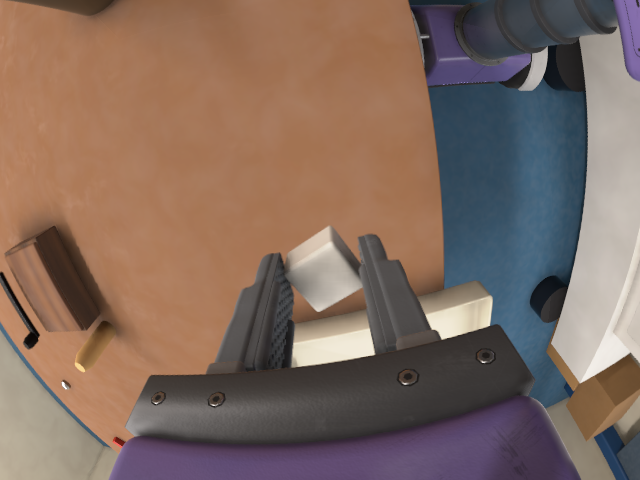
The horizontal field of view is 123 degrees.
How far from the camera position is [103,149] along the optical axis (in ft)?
0.90

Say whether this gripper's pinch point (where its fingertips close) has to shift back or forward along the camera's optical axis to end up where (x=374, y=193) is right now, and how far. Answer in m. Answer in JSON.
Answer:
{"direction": "forward", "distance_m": 0.149}

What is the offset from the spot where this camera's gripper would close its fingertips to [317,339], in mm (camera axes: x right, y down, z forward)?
(-5, 102, 183)

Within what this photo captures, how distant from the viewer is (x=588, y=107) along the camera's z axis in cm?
81.0

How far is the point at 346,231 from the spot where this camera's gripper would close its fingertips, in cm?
17.1

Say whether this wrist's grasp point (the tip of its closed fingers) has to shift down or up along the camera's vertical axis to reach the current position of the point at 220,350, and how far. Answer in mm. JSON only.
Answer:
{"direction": "down", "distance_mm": 22}

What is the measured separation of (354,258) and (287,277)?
37mm

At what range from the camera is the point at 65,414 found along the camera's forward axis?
7.354ft

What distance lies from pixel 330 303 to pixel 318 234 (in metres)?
0.04

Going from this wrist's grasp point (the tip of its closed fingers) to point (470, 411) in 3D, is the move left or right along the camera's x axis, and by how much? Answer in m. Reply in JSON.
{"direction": "right", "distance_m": 0.027}

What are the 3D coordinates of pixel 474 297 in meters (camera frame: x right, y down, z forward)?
(0.185, 0.069, 0.318)

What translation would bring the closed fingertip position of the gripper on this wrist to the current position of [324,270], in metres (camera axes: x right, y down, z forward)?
(0.000, 0.000, -0.014)

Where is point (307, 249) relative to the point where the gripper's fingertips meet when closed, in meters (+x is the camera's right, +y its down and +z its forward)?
(-0.008, -0.010, -0.009)

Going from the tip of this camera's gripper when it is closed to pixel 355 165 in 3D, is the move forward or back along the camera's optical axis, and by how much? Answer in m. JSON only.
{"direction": "forward", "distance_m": 0.137}

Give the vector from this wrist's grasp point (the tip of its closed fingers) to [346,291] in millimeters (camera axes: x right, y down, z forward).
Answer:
(11, 11, -9)

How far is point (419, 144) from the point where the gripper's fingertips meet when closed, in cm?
19.5

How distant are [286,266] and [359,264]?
0.04m

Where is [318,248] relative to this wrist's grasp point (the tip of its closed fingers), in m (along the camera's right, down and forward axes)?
(-0.003, -0.010, -0.016)

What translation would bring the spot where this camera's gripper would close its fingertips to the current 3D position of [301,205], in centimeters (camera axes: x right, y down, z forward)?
(-2.1, -5.0, 15.5)

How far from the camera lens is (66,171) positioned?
0.28m
